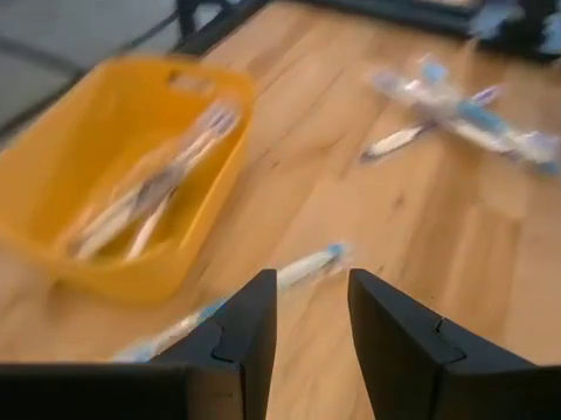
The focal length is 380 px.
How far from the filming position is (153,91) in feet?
1.181

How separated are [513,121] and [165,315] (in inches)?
15.86

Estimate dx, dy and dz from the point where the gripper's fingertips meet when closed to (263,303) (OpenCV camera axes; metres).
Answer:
(-0.015, 0.000, -0.029)

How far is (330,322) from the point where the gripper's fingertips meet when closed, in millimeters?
170

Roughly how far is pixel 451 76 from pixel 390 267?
297 mm

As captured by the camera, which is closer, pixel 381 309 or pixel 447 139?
pixel 381 309

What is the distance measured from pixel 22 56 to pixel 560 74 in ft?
8.498

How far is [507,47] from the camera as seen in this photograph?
0.490 meters

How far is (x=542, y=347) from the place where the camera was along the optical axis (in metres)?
0.254

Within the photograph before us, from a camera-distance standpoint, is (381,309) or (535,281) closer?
(381,309)

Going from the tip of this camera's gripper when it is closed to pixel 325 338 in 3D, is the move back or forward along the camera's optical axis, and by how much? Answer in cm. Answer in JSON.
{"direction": "forward", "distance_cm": 15.0}

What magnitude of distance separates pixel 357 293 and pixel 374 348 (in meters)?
0.015

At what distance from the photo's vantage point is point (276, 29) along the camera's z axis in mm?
542

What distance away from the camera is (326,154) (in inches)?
14.83

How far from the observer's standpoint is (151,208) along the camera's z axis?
301 millimetres

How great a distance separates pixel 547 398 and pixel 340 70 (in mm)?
479

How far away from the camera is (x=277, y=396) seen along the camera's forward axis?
236 millimetres

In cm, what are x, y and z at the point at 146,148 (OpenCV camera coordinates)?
(-13.2, -6.0, 37.3)

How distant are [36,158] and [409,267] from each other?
29.7 cm

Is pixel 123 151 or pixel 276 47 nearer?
pixel 123 151

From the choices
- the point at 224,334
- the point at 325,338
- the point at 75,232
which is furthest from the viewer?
the point at 75,232

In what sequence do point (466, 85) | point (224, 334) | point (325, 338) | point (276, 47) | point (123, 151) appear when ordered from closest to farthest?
point (224, 334) → point (325, 338) → point (123, 151) → point (466, 85) → point (276, 47)

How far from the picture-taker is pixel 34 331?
0.862ft

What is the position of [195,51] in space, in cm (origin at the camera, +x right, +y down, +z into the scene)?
(-10.9, -20.3, 48.7)

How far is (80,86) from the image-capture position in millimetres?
313

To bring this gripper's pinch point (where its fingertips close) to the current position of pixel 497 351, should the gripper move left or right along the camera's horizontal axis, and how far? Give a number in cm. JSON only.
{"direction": "right", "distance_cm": 2.5}

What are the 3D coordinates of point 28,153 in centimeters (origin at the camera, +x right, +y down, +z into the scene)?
(-18.5, -4.2, 27.8)
